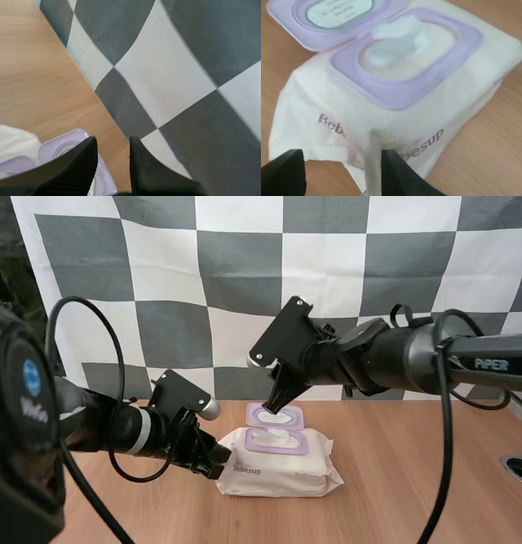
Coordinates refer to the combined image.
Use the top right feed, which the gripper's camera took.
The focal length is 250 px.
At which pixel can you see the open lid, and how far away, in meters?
[335,8], 0.203 meters

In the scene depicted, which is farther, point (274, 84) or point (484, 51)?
point (274, 84)

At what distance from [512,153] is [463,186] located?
5.8 cm

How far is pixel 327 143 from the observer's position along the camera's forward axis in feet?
0.53

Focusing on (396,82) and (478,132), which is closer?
(396,82)

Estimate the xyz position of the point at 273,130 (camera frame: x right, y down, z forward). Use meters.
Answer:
(-0.082, 0.023, 0.169)

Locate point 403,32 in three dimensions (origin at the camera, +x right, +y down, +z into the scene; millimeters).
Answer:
(9, -49, 189)

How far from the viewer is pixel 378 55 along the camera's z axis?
0.17 m

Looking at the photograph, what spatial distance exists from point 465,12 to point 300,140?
0.17 metres

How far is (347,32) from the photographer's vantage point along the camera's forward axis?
188 millimetres

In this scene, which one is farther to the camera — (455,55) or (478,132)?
(478,132)

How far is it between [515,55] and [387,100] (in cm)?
12.1

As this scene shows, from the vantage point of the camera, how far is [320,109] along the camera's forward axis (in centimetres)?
16.3

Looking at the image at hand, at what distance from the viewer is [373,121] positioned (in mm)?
148

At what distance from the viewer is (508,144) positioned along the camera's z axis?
0.778 ft

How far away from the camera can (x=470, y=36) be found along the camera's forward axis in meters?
0.19

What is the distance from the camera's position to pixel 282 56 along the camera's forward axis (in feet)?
0.85

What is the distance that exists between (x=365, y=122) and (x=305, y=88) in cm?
5.1
